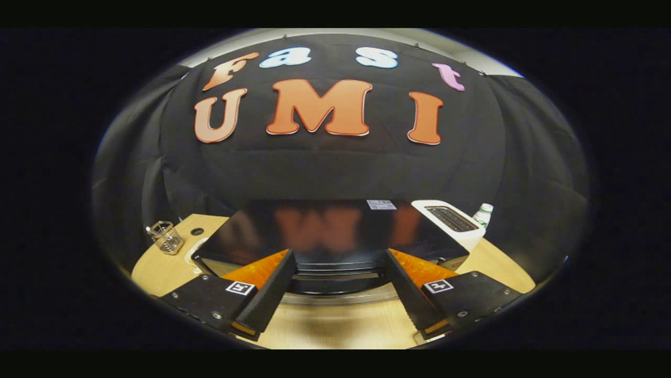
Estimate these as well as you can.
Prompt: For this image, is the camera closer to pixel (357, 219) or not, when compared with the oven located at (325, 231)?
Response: No.

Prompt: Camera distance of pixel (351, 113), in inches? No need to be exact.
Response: ~22 in.

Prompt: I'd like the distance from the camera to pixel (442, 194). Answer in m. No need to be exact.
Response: ~0.72 m.

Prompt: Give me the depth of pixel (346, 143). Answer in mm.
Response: ~593 mm.

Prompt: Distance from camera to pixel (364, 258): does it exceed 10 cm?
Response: Yes.

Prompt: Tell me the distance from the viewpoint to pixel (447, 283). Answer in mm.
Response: ~70 mm.

